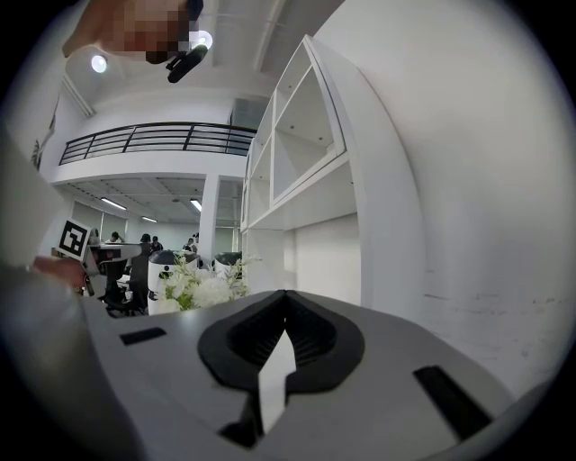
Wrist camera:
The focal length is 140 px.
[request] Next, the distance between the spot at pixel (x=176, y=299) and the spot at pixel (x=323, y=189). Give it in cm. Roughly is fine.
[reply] approx. 29 centimeters
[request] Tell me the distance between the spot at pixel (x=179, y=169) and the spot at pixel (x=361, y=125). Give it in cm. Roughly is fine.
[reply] approx. 255 centimeters
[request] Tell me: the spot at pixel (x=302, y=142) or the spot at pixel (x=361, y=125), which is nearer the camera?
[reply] the spot at pixel (x=361, y=125)
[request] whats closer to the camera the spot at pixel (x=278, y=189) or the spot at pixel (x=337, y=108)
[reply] the spot at pixel (x=337, y=108)
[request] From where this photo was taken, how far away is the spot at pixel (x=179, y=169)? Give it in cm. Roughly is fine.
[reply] approx. 173 centimeters
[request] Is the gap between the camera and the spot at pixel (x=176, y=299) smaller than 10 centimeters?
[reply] no
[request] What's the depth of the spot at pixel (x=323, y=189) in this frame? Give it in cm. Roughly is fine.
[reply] approx. 24 centimeters
